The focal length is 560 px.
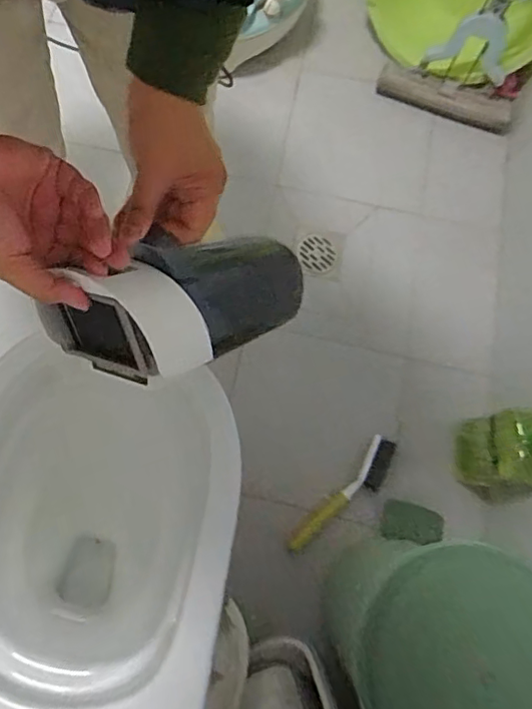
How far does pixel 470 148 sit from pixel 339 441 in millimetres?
669

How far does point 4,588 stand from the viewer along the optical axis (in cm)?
73.4

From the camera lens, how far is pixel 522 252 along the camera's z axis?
1.092 m

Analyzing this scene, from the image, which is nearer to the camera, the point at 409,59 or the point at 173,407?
the point at 173,407

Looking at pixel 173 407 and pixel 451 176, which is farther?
pixel 451 176

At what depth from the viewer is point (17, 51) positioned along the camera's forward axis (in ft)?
1.722

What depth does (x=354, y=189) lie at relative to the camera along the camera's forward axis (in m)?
1.192

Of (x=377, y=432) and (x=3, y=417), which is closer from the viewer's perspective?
(x=3, y=417)

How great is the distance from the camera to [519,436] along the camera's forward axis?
0.883 m

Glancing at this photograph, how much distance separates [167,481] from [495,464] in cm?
50.2

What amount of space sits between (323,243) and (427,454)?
16.78 inches

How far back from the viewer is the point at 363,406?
107.5 cm

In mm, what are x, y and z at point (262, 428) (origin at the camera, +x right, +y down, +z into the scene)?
(-11, 122, 1069)

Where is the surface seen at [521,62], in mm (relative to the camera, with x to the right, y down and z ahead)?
(524, -611, 1151)

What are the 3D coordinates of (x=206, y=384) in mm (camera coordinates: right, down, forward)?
(-74, 29, 688)

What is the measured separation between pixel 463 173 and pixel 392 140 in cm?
16.0

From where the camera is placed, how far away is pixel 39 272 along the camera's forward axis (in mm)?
329

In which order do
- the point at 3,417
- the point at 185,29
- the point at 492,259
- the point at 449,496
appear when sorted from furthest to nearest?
the point at 492,259 > the point at 449,496 > the point at 3,417 > the point at 185,29

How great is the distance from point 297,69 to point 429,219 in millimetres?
452

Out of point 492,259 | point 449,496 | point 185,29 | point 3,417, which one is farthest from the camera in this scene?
point 492,259

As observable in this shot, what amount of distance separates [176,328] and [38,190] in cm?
14.1

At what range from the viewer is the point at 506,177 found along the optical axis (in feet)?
3.783

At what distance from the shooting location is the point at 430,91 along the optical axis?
1.166m
